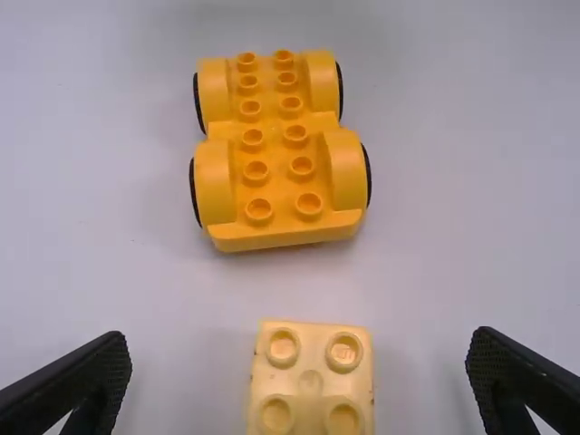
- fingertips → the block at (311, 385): 1.0 centimeters
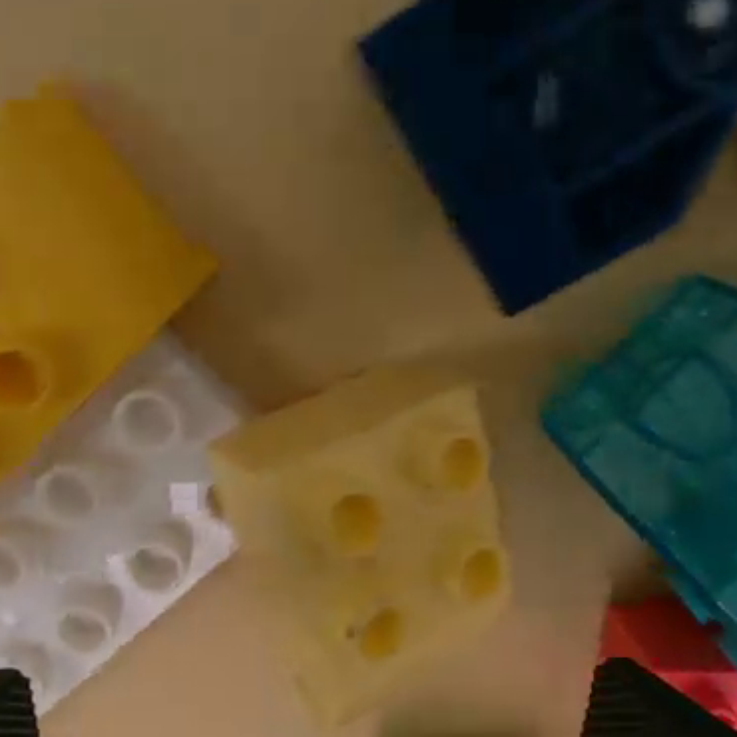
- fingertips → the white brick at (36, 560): 5.2 centimeters
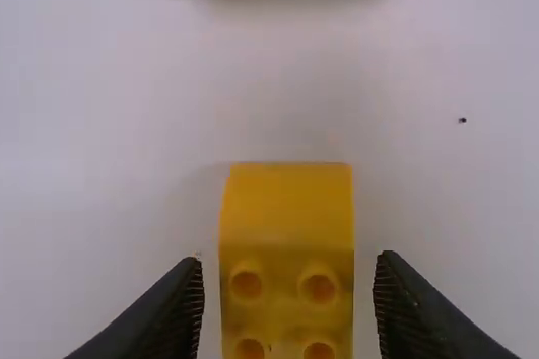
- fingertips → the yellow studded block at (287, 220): 1.6 centimeters
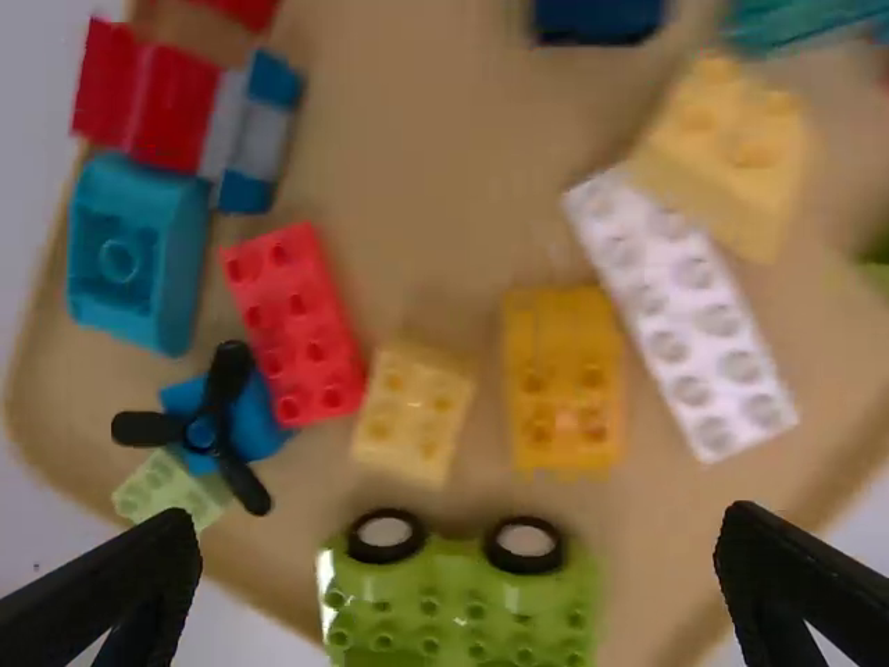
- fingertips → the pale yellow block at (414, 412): 7.4 centimeters
